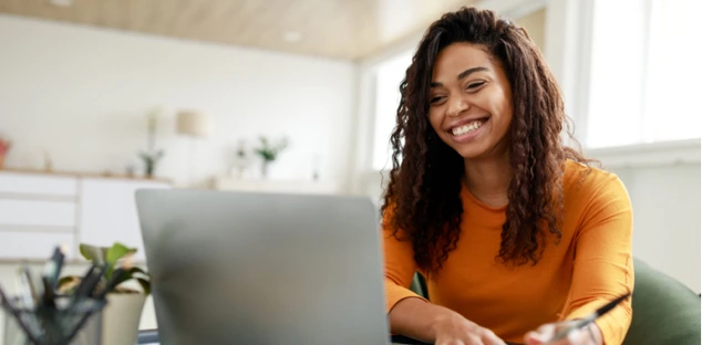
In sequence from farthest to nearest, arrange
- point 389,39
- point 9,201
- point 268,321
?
point 389,39 > point 9,201 > point 268,321

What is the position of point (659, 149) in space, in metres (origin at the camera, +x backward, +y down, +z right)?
(-3.08, -0.12, 1.63)

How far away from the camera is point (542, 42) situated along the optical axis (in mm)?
4180

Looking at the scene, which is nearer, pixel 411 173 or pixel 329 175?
pixel 411 173

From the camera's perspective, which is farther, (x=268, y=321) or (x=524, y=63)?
(x=524, y=63)

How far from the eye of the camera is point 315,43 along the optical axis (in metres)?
6.39

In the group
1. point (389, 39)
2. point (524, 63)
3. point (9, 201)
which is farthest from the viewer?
point (389, 39)

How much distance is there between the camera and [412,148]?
1454mm

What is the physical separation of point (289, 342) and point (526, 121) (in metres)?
0.85

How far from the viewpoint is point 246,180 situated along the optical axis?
249 inches

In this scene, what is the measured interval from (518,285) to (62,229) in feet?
16.7

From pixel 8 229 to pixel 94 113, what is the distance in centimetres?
152

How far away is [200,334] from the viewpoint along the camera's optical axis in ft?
2.56

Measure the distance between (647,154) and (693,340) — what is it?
2260 millimetres

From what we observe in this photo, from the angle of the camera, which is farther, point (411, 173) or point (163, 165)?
point (163, 165)

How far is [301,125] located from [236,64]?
103 centimetres

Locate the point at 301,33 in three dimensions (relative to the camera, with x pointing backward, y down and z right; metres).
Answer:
(-5.98, -1.42, -0.51)

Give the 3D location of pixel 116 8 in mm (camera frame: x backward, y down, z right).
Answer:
(-5418, -1526, -2173)

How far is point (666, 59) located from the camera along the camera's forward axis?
324 centimetres

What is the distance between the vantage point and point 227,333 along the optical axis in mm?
749

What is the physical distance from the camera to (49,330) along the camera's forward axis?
24.9 inches

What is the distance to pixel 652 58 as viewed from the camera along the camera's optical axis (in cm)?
332

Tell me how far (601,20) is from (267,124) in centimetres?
408
